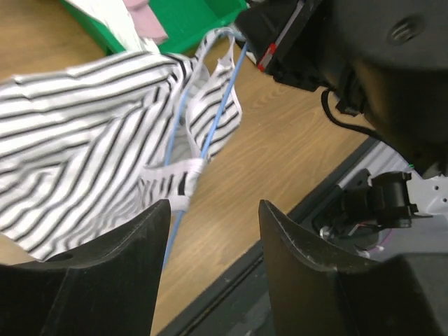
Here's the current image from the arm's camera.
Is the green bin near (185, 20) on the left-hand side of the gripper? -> Yes
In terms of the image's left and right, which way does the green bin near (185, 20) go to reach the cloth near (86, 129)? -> Left
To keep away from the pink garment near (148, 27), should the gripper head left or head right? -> Right
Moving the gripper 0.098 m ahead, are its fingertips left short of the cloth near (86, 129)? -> Yes
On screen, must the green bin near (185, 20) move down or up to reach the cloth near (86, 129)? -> Down
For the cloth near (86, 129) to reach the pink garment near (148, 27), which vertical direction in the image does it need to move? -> Up
